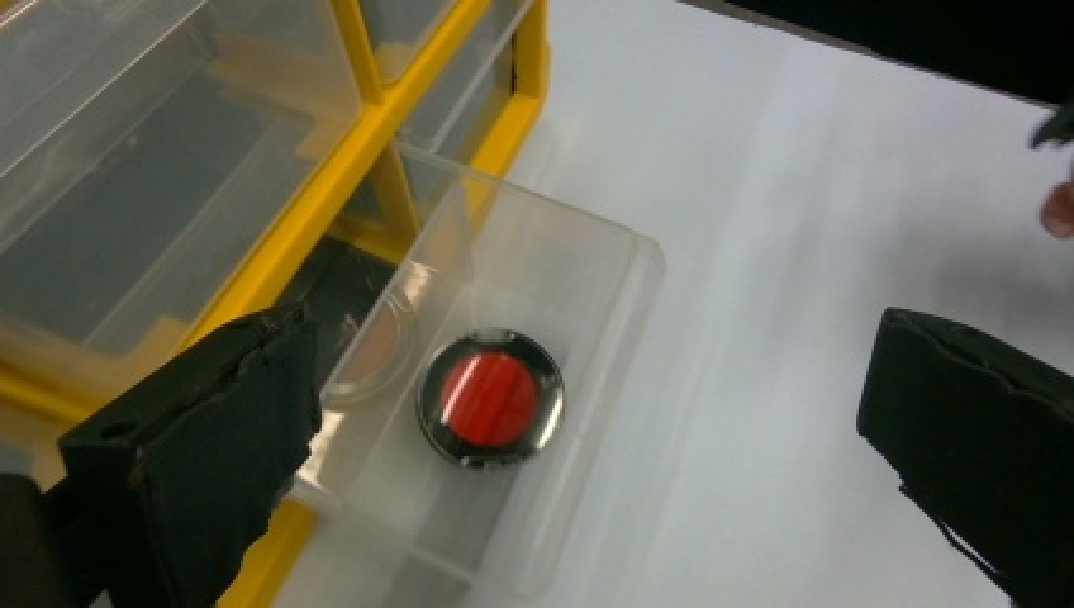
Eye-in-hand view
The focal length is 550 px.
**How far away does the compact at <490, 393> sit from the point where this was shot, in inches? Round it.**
9

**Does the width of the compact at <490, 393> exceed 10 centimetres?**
Nope

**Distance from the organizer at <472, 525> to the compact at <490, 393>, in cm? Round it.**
6

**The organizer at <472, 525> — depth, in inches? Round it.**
9

